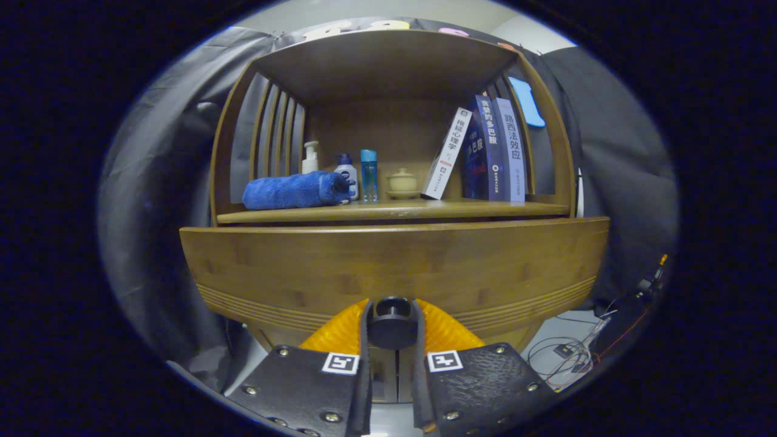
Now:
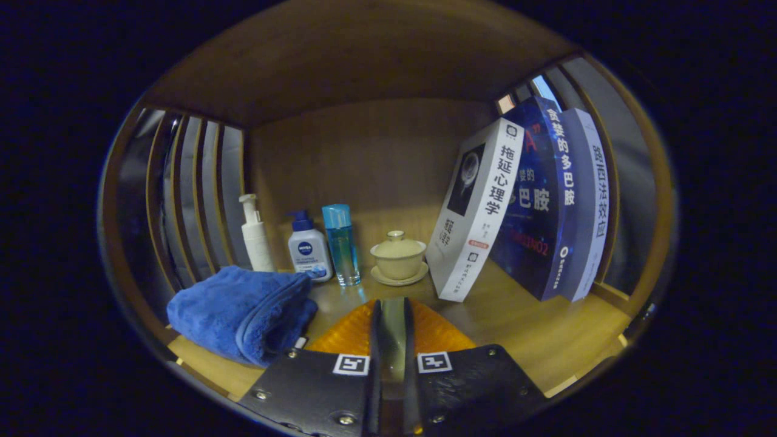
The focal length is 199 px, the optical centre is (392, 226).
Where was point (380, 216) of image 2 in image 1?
[393, 166]
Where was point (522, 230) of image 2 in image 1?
[475, 165]
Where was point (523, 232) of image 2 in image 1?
[476, 165]
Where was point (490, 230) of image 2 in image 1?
[451, 157]
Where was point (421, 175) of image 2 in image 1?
[420, 143]
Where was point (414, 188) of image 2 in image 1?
[415, 150]
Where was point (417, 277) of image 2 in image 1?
[412, 192]
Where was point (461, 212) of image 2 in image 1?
[438, 154]
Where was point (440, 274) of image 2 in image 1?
[426, 186]
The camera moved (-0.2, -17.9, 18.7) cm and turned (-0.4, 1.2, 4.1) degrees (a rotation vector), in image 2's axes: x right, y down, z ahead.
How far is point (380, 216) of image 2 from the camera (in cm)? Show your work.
Same point in image 1: (393, 166)
Lens distortion: too large to triangulate
Depth by eye ≈ 35.3 cm
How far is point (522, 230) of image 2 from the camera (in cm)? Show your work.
Same point in image 1: (475, 165)
Lens distortion: too large to triangulate
Depth by eye ≈ 22.3 cm
